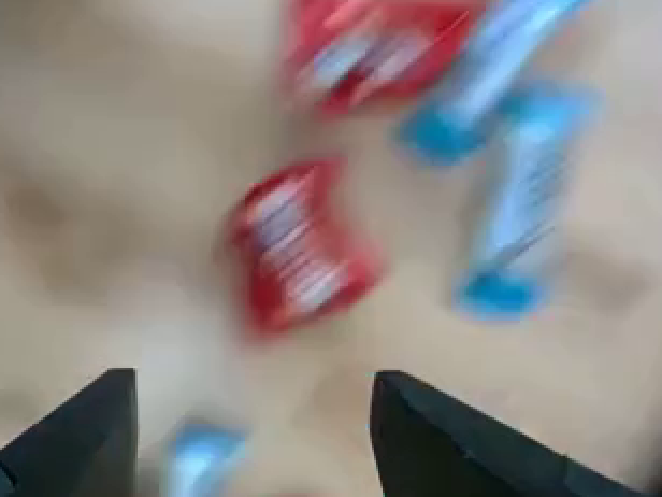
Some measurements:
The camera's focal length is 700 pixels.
Input: Estimate the camera's range to the spot at pixel column 138, row 93. Use cm.
Output: 31.0 centimeters.
Input: Estimate the camera's range to the spot at pixel column 123, row 351. Use cm.
Output: 31.2 centimeters.
Input: Estimate the camera's range to the spot at pixel column 366, row 128. Use cm.
Output: 31.8 centimeters.
Input: Estimate the camera's range to the spot at pixel column 97, row 26. Use cm.
Output: 30.7 centimeters.
Input: Estimate the camera's range to the spot at pixel column 415, row 57. Use cm.
Output: 30.4 centimeters.
